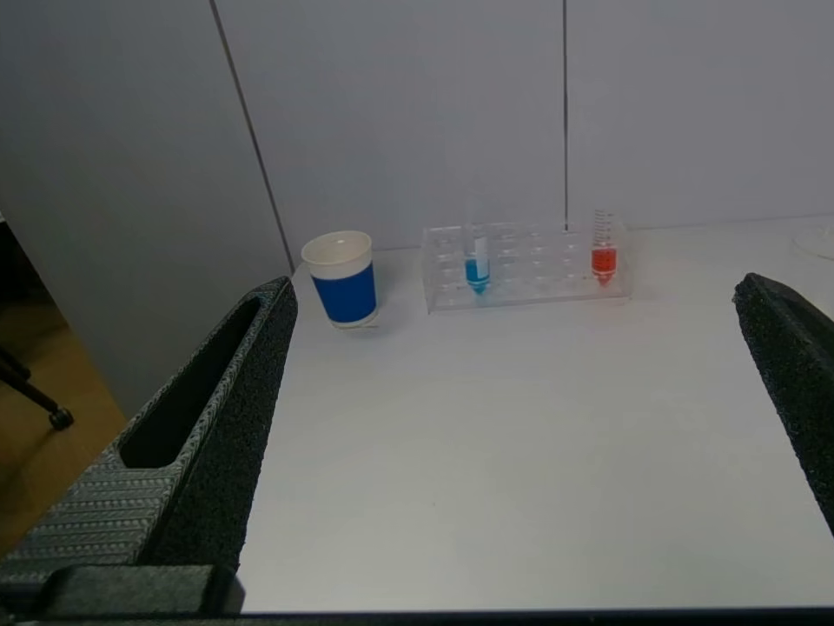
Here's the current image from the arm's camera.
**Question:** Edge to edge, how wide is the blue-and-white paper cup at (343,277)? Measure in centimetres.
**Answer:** 6.5 cm

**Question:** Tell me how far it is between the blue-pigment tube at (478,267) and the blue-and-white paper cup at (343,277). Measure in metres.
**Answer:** 0.150 m

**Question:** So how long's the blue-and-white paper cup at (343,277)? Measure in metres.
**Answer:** 0.112 m

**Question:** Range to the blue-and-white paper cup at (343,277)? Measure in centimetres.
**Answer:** 60.1 cm

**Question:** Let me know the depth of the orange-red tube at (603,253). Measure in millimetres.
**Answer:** 655 mm

